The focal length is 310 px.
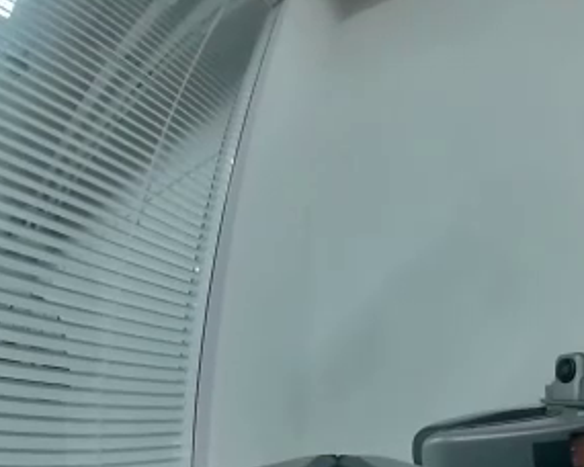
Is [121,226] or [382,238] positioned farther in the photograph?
[382,238]

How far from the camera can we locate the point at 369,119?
0.874 m

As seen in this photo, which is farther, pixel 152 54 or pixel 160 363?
pixel 152 54

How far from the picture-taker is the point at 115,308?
1.544 ft

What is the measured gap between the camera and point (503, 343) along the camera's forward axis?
0.435m

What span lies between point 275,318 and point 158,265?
0.898ft

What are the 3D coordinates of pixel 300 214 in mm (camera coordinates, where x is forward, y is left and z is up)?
(809, -20, 51)

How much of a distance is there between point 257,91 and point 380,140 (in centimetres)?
34.8

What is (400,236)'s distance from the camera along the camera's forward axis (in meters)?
0.646

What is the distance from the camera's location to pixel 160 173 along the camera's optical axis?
0.599m

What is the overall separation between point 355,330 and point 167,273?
38.5cm

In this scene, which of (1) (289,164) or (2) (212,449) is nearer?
(2) (212,449)

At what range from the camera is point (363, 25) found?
3.795 feet

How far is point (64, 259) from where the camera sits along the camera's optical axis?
1.412 feet

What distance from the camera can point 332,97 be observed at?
102.5 centimetres

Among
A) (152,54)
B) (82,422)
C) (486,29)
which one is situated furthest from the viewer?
(486,29)

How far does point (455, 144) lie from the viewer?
26.65 inches

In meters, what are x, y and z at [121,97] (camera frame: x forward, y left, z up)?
(0.560, 0.319, 0.262)

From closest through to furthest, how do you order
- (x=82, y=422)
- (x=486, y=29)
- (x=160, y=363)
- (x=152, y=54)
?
(x=82, y=422) < (x=160, y=363) < (x=152, y=54) < (x=486, y=29)

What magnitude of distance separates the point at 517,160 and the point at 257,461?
85.5cm

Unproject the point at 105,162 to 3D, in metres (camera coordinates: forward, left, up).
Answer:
(0.519, 0.321, 0.130)

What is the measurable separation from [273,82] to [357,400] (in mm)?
851

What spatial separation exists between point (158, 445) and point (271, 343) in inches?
12.02
